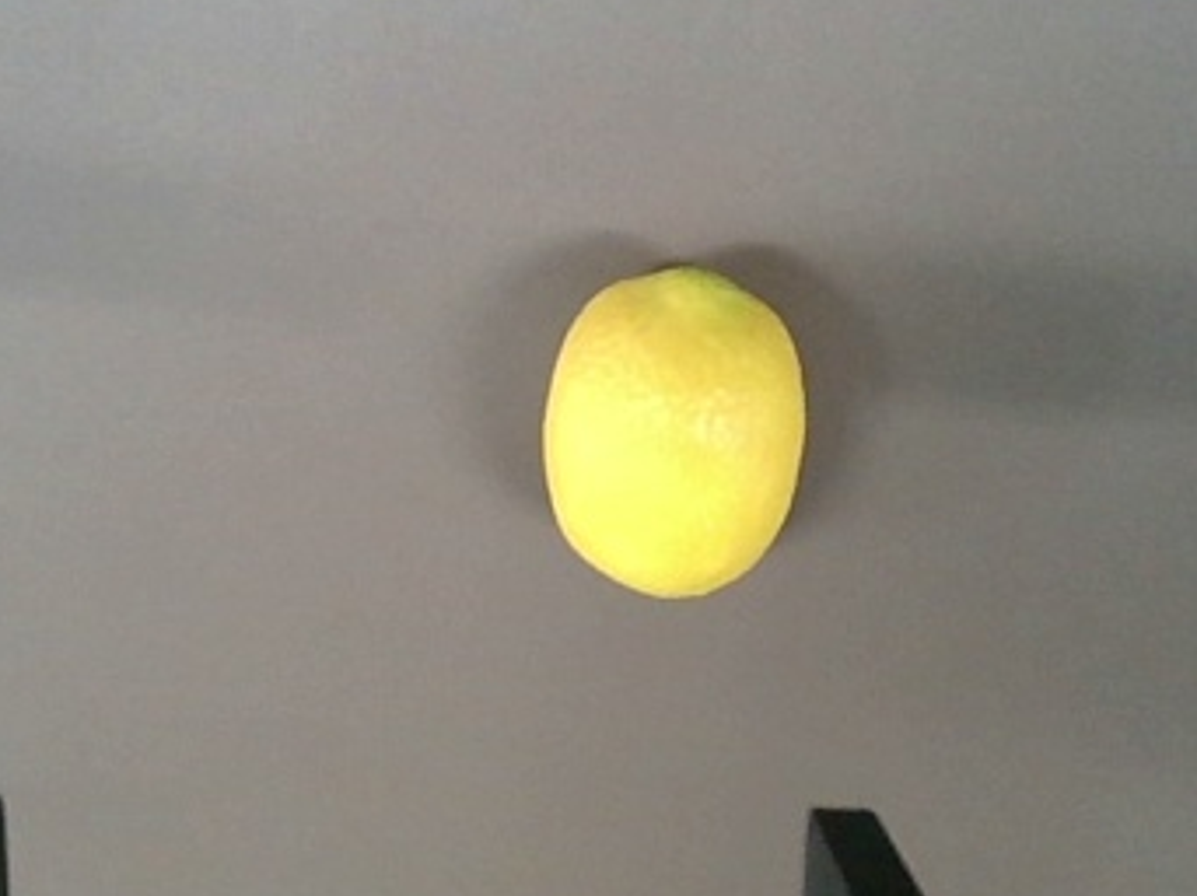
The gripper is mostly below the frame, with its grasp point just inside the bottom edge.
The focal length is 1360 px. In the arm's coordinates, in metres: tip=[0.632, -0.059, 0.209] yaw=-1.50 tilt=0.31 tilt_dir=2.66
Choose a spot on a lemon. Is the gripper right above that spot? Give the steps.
Lemon: at (673, 407)
Going straight down, the gripper lands at: (567, 377)
Error right in the image ~ 0.025 m
Error up in the image ~ -0.002 m
Image right, in the arm's axes = (cos(yaw), sin(yaw)) = (cos(-1.50), sin(-1.50)) = (0.071, -0.997)
Image up, in the arm's axes = (-sin(yaw), cos(yaw)) = (0.997, 0.071)
Move = error right * image right + error up * image up = 0.025 * (0.071, -0.997) + (-0.002) * (0.997, 0.071) = (0.000, -0.025) m
New position = tip + move = (0.632, -0.059) + (0.000, -0.025) = (0.632, -0.084) m
Length of the move = sqrt(0.000**2 + (-0.025)**2) = 0.025 m
Lined up (within 0.02 m)? 0.025 >= 0.02, so no
